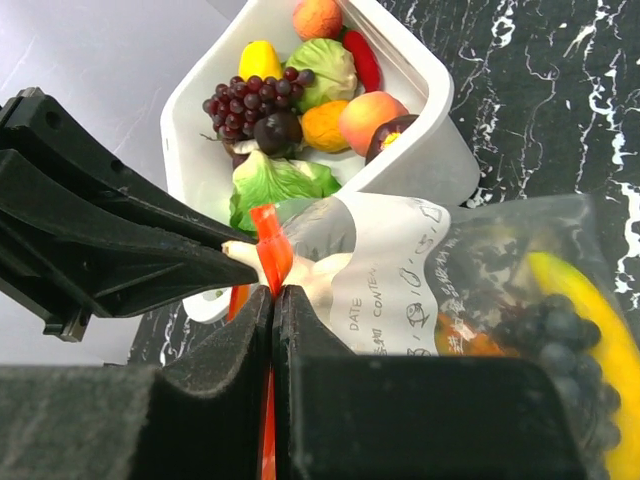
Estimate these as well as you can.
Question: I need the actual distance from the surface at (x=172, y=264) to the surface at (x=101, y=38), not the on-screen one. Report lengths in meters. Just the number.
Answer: 0.714

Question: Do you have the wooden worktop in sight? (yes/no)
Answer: no

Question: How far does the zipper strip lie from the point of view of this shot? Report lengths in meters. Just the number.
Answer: 0.140

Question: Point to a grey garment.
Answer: not visible

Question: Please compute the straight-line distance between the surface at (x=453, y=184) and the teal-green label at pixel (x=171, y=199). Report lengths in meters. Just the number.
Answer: no teal-green label in this image

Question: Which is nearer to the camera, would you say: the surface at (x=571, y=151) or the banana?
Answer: banana

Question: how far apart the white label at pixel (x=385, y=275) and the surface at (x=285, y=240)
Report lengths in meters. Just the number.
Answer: 0.047

